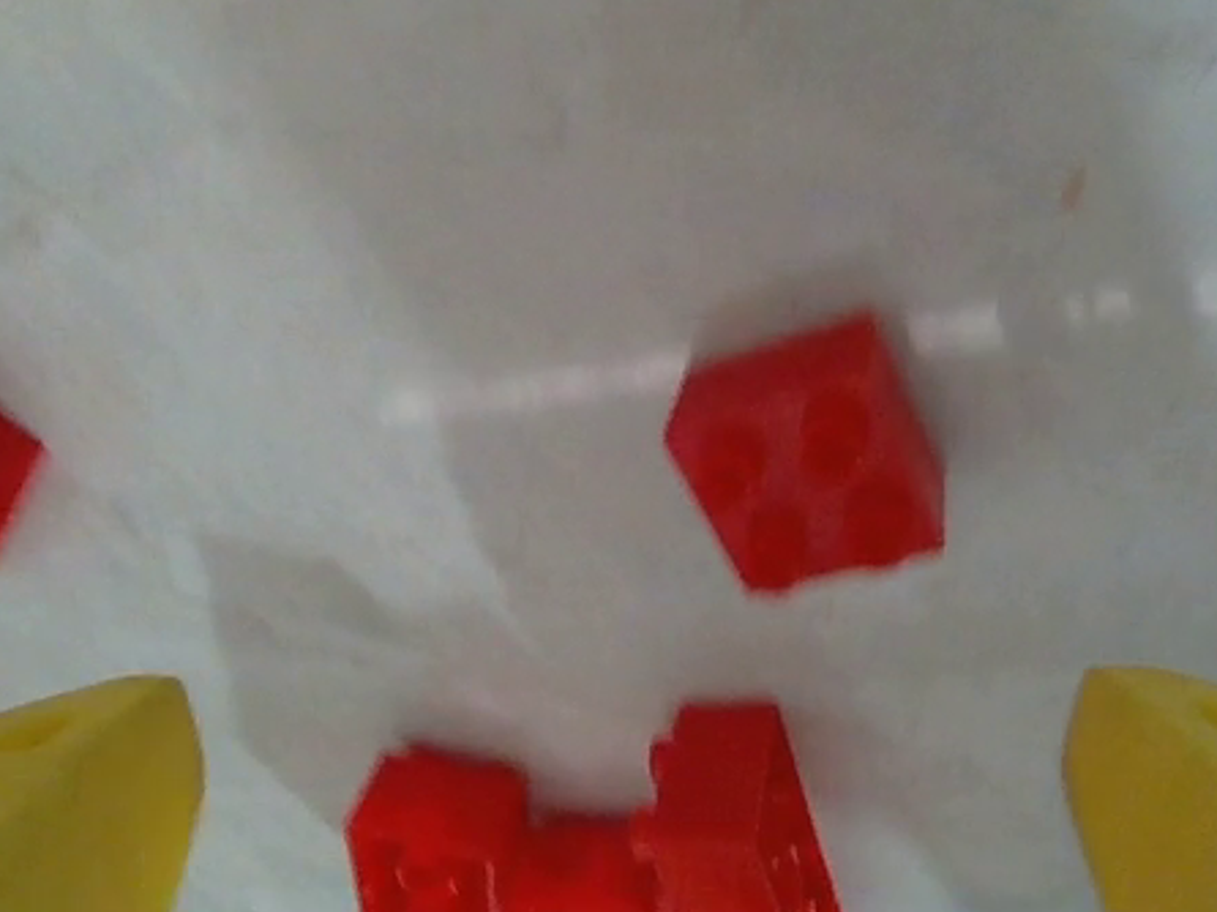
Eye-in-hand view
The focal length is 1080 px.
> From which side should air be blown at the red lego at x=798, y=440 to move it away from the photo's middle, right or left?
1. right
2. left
2. left
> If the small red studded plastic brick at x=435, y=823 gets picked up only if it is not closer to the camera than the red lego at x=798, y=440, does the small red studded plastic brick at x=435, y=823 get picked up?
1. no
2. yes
2. yes
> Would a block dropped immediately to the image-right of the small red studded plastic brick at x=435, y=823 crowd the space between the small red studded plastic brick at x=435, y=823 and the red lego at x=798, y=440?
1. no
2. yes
2. yes
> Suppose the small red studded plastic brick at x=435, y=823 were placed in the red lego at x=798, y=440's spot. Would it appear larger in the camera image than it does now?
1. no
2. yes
2. yes
